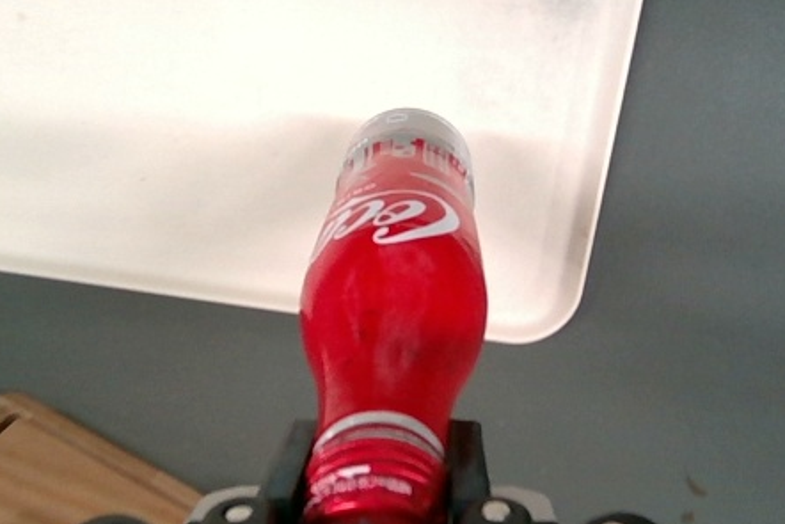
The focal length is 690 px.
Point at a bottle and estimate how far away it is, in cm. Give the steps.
Position in the image: (393, 302)
Edge pixels: (306, 353), (478, 353)
Size in pixels = 478 - 306 = 172 px
Real size ≈ 3.9 cm
Distance from the camera = focal length · real size / size in pixels = 690 · 3.9 / 172 = 15.6 cm
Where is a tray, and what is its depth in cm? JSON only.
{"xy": [148, 6], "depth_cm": 34.6}
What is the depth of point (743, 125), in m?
0.356
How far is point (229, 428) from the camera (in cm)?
41.2
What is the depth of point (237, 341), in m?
0.397
